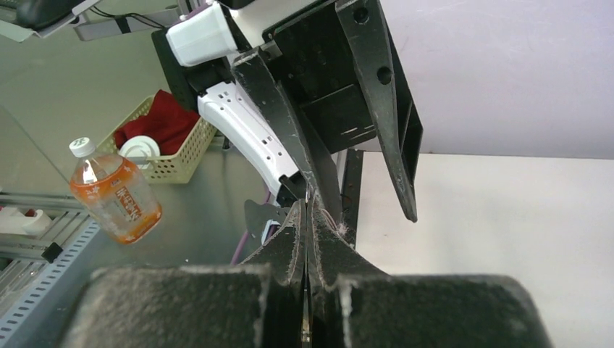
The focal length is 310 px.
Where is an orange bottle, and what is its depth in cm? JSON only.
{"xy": [109, 186], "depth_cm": 49.4}
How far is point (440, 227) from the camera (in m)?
0.540
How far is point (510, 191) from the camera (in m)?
0.583
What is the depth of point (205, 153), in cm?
76.3
